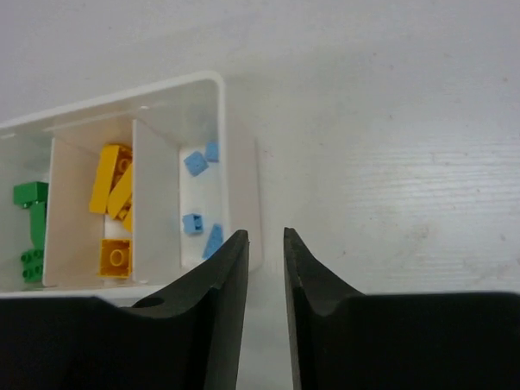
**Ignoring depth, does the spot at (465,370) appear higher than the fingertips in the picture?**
no

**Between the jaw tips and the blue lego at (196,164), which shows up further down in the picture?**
the jaw tips

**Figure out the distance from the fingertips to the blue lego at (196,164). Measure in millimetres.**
183

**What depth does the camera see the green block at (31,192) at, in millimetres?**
334

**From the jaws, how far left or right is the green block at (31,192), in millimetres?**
left 238

